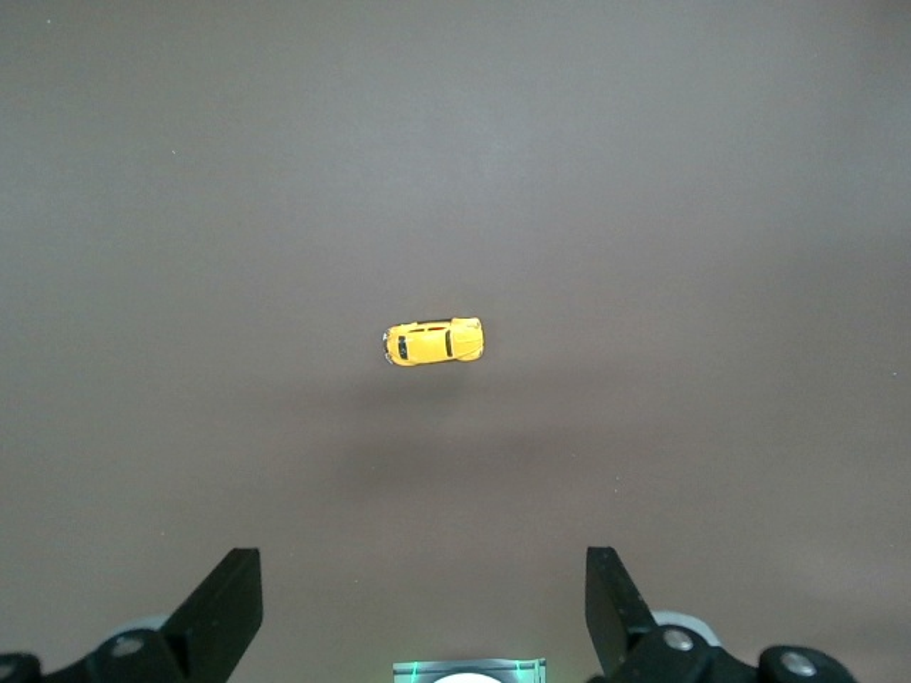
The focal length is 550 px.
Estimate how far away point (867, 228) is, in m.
0.602
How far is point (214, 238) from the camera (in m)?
0.604
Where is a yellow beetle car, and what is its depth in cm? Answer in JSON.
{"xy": [424, 342], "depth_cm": 59.0}
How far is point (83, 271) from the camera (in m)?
0.610
